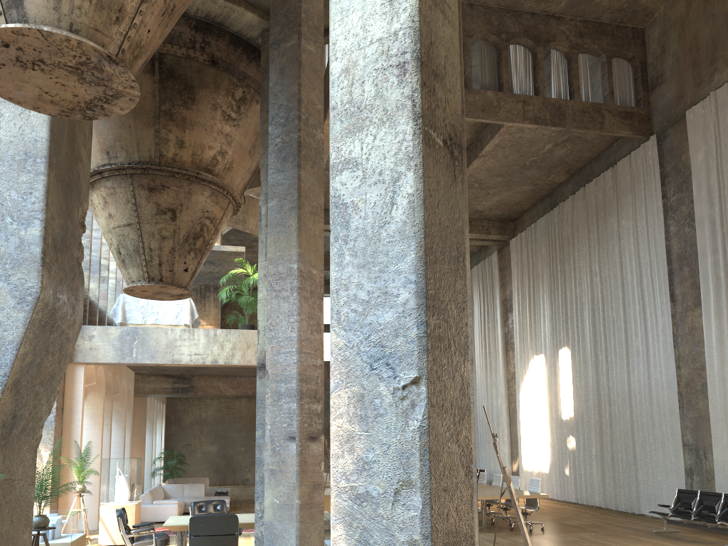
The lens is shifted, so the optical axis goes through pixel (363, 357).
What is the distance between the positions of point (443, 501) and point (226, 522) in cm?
687

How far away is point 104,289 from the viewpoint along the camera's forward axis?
14.9 meters

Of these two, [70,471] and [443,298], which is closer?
[443,298]

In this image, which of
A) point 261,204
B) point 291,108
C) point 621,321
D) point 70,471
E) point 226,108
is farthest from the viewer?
point 621,321

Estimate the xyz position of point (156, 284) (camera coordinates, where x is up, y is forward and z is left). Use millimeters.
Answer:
(873, 7426, 2472)

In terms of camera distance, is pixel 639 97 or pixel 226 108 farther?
pixel 639 97

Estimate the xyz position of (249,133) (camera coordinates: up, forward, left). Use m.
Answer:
(2.75, 7.65, 1.41)

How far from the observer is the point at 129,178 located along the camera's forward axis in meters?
7.09

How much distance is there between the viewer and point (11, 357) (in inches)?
181

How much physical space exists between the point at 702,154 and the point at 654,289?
299cm

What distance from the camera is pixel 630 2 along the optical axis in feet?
46.2

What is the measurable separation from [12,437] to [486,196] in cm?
1691

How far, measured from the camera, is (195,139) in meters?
7.15

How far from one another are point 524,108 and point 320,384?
11635 mm

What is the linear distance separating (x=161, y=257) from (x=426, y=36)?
6.12m

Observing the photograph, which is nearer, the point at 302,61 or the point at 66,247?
the point at 302,61

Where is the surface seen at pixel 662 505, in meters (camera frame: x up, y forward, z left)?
(-2.88, 12.14, -5.80)

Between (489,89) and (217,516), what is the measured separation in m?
11.3

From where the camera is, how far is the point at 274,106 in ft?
16.0

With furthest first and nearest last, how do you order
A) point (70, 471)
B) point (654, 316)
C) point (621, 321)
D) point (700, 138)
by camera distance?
1. point (621, 321)
2. point (654, 316)
3. point (700, 138)
4. point (70, 471)

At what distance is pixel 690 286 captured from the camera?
43.5 feet

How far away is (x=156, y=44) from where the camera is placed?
11.4ft

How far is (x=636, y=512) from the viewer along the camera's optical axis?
572 inches
